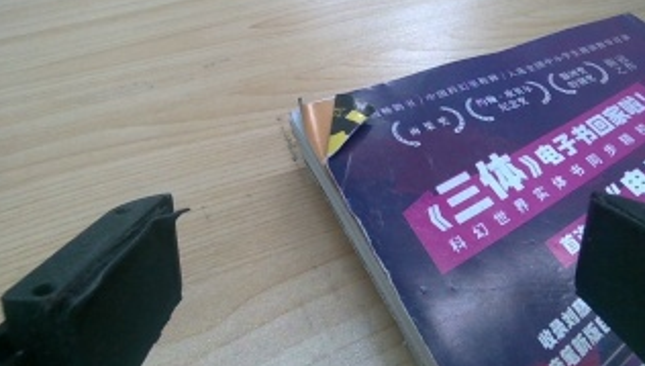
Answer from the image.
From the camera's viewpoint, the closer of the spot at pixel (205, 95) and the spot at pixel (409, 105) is the spot at pixel (409, 105).
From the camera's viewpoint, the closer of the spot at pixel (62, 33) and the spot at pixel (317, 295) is the spot at pixel (317, 295).
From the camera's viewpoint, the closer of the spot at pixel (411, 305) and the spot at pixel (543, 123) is the spot at pixel (411, 305).
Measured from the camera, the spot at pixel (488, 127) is 16.9 cm away.
